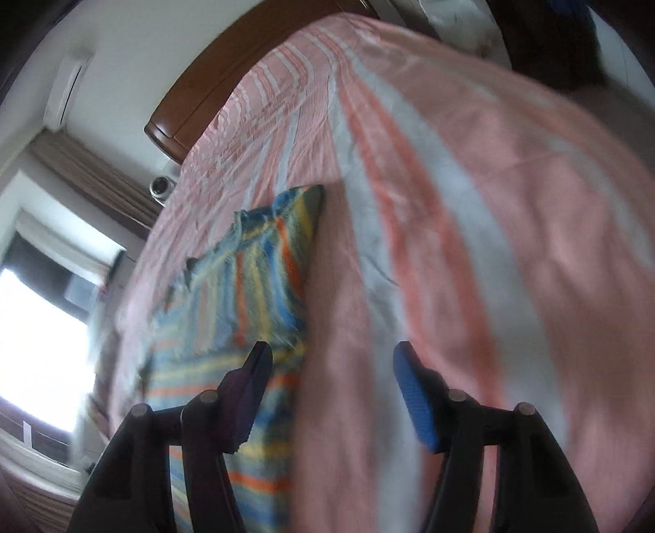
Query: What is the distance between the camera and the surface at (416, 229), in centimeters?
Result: 15.2 cm.
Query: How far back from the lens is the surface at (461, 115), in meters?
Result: 0.172 m.
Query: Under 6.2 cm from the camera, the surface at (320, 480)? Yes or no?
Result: No.
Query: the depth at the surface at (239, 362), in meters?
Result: 0.192 m.
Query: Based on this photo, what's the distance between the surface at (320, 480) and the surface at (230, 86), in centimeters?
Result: 186.1 cm.
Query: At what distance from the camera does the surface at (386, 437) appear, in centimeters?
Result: 11.2 cm.
